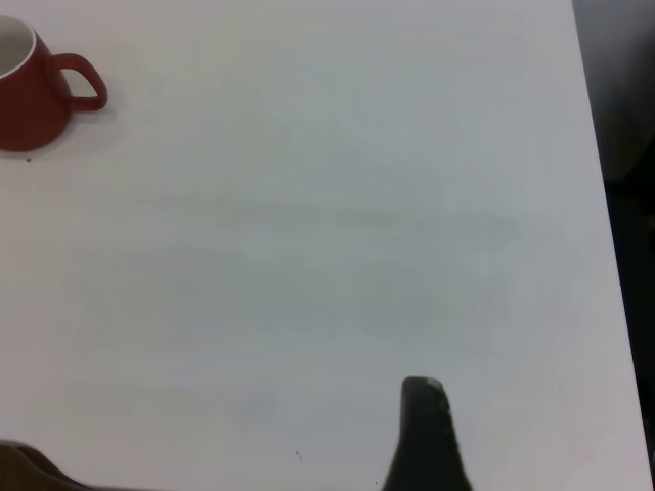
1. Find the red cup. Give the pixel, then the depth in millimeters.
<27, 103>, 518 mm
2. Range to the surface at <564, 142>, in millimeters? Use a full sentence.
Seen from the camera, the surface at <564, 142> lies at a depth of 584 mm.
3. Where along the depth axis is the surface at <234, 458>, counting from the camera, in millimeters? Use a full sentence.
The distance between the lens and the surface at <234, 458> is 448 mm.
